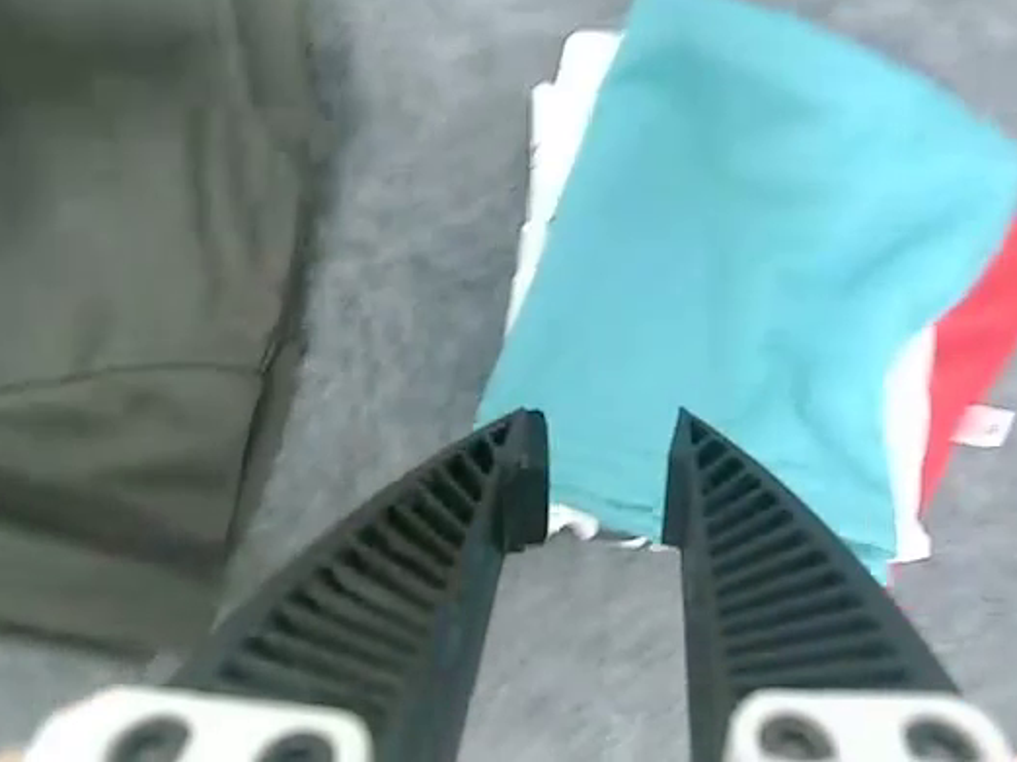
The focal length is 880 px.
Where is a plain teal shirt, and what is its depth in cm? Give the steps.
Location: (766, 236)
Endpoints: (554, 218), (903, 346)
Size in the image = √((903 - 554)² + (346 - 218)²) = 372 px
Physical size ≈ 11.8 cm
Distance from the camera = focal length · physical size / size in the image = 880 · 11.8 / 372 = 27.9 cm
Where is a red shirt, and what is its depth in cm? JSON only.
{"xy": [990, 322], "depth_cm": 31.2}
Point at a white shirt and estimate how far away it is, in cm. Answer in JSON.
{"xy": [546, 141], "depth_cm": 30.1}
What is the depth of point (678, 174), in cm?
27.2
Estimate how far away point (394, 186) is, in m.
0.30
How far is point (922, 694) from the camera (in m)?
0.08
